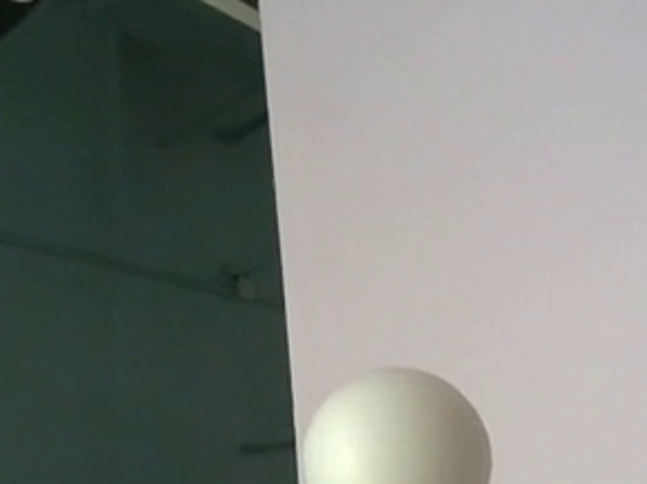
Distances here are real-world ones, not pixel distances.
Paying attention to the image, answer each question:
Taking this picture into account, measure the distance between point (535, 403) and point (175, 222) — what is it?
2759 millimetres

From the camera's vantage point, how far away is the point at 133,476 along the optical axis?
2.66 meters

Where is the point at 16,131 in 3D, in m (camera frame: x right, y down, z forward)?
(-0.964, -0.343, 2.733)

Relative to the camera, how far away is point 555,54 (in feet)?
1.50

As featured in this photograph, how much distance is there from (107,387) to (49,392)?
20.3cm

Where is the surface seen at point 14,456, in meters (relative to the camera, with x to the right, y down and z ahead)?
(-0.895, 0.616, 2.402)

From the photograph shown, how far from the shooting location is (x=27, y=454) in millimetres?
2433

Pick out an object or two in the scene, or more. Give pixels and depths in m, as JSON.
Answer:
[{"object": "white bulb", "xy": [396, 454], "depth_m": 0.104}]

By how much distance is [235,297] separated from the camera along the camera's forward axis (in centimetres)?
318.7

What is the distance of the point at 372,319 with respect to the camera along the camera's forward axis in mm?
494

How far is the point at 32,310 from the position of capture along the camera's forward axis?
2.60 m

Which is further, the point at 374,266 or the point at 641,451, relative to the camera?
the point at 374,266

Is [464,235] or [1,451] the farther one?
[1,451]

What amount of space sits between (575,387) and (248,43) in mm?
2388

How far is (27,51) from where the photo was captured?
283.0cm

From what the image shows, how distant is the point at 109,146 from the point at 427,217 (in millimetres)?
2625

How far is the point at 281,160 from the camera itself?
1.875 feet

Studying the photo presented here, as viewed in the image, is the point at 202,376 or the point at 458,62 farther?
the point at 202,376
